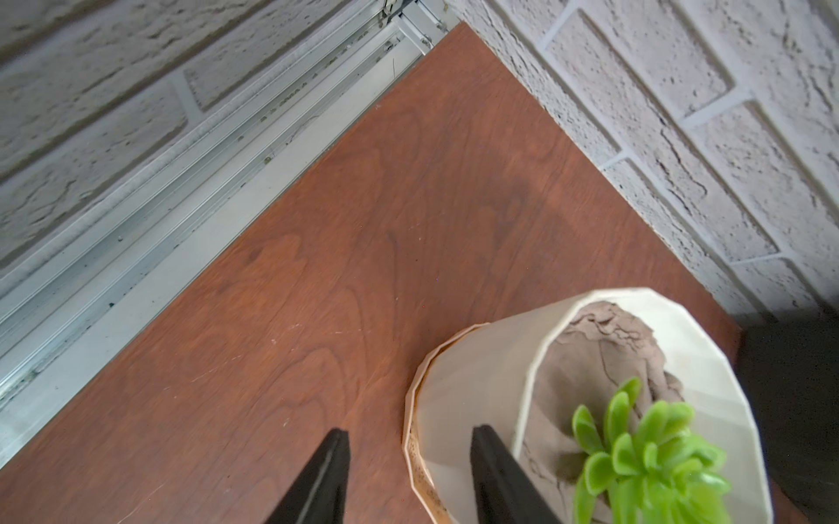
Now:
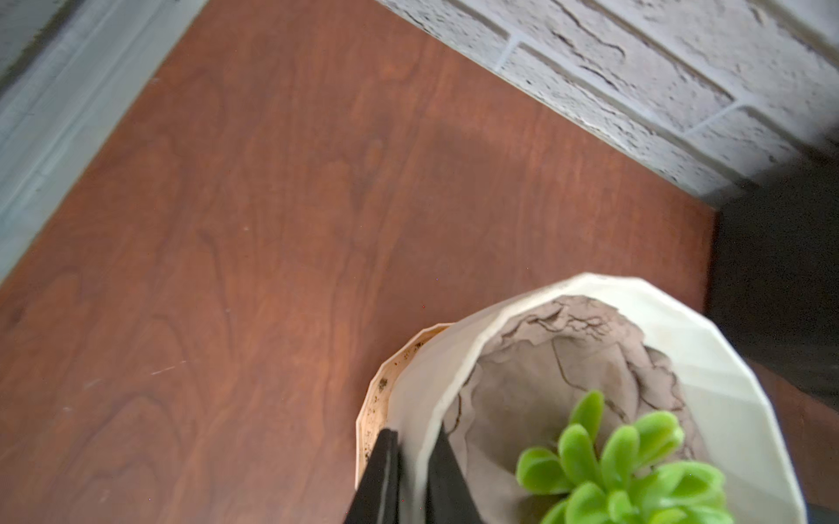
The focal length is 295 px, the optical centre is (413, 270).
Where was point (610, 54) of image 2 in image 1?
[695, 189]
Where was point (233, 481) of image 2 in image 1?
[379, 442]
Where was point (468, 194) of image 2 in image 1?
[571, 260]
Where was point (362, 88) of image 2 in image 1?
[510, 155]
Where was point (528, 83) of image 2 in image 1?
[620, 187]
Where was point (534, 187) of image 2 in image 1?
[616, 270]
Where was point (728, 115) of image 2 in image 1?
[770, 260]
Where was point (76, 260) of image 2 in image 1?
[303, 224]
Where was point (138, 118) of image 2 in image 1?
[363, 130]
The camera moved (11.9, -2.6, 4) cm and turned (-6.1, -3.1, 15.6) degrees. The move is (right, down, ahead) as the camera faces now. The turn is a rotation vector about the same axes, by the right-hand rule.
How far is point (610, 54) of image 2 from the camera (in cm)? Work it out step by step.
Same point in image 1: (695, 189)
Lens distortion: small, but non-square pixels can throw off triangulation
Depth ~ 24.6 cm
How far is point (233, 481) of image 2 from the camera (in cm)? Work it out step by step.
Same point in image 1: (379, 442)
Lens distortion: small, but non-square pixels can throw off triangulation
Depth ~ 17.0 cm
